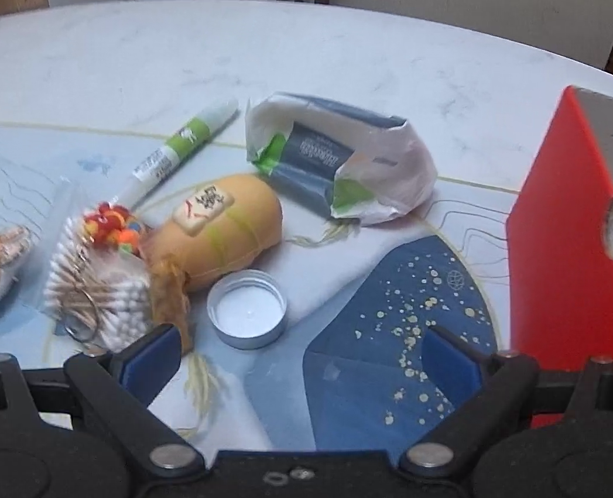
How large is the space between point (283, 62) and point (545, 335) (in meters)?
0.34

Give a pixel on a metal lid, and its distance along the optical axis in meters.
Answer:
(247,309), 0.224 meters

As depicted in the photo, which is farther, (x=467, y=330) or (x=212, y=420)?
(x=467, y=330)

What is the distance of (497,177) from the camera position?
0.29 metres

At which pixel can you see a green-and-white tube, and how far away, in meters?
(184, 143), 0.291 meters

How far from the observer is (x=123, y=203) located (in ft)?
0.86

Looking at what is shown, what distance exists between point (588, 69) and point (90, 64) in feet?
1.93

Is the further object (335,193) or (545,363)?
(335,193)

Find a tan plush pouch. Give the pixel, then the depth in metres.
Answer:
(219, 233), 0.207 metres

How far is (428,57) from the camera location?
405 mm

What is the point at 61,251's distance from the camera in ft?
0.69

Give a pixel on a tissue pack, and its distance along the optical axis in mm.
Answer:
(342, 160), 247 mm

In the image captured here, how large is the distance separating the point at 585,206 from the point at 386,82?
0.846 feet

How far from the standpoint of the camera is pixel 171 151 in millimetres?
284

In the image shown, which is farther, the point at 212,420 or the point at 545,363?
the point at 212,420

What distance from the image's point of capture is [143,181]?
0.27 meters

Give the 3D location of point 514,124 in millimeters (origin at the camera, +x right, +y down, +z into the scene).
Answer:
(181, -106, 337)

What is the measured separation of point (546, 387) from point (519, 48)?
1.614 feet

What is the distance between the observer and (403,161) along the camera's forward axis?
0.23 metres

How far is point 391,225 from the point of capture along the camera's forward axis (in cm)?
26.3

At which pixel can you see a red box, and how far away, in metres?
(576, 251), 0.154 metres

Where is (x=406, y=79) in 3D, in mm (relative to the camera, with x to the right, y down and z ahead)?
(93, -156, 374)
